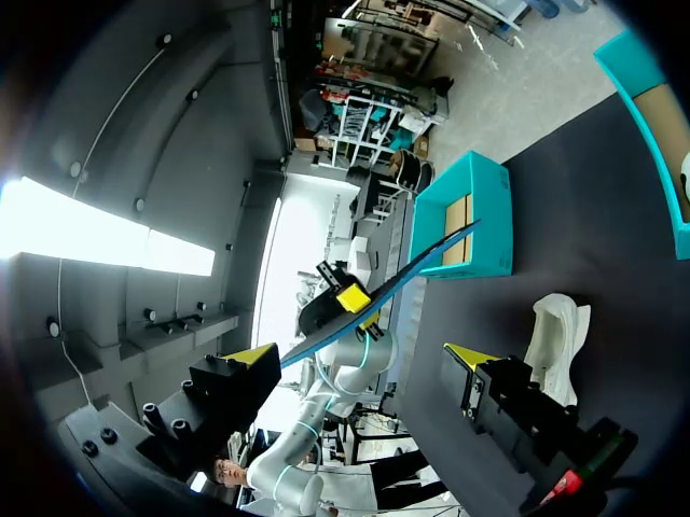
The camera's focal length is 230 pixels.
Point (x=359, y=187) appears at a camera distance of 191.1 in.
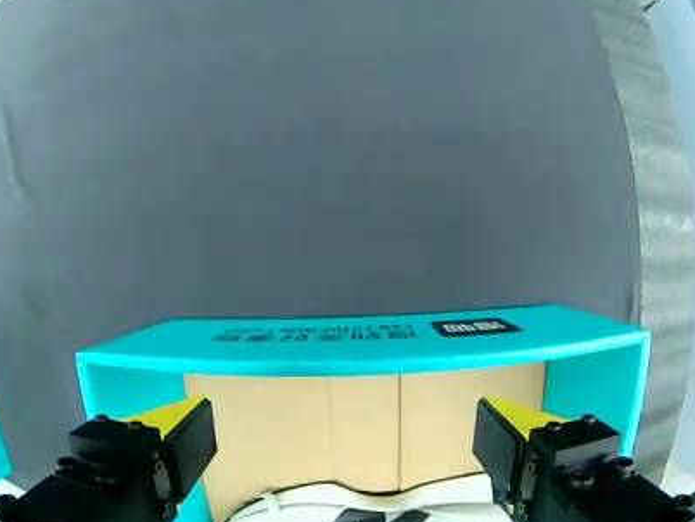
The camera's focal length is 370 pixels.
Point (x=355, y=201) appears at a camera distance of 12.4 in.
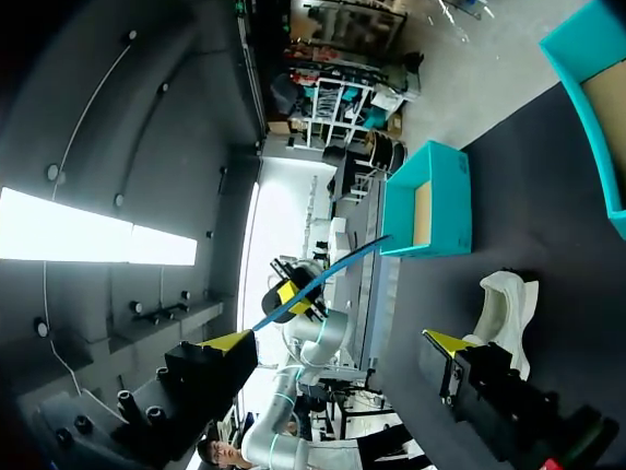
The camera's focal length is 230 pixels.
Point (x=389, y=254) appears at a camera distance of 30.2 in.
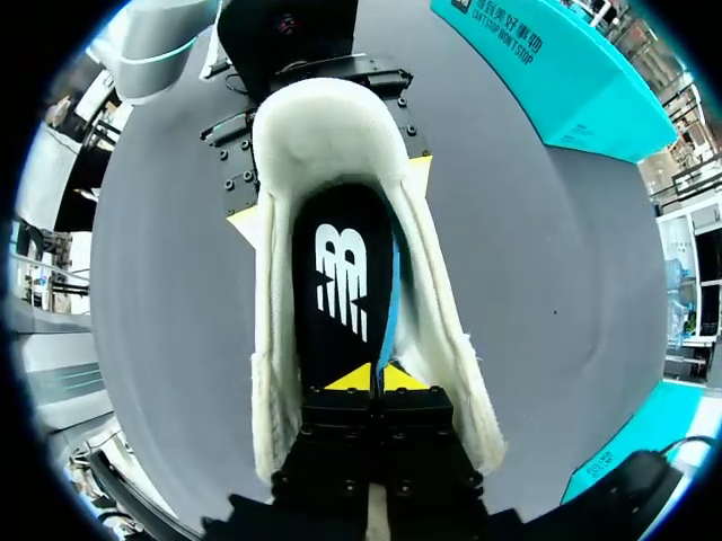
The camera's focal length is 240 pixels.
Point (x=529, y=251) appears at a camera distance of 6.6 in.
